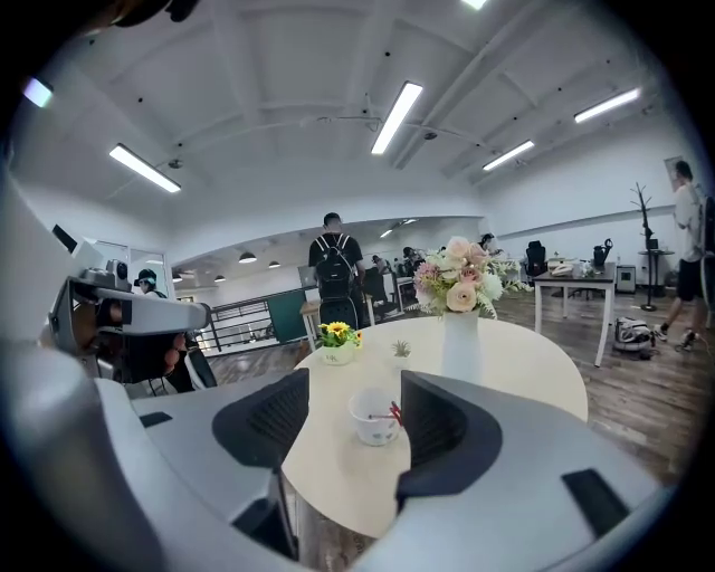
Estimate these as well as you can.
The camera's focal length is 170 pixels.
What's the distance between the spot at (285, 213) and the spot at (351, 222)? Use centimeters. 124.8 centimeters
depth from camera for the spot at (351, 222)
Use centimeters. 313.0 centimeters
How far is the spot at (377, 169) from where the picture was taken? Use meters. 3.148 meters
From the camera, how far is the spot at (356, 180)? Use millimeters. 3073 millimeters
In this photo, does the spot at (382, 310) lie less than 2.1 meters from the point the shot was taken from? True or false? false
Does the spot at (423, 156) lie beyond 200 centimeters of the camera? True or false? true
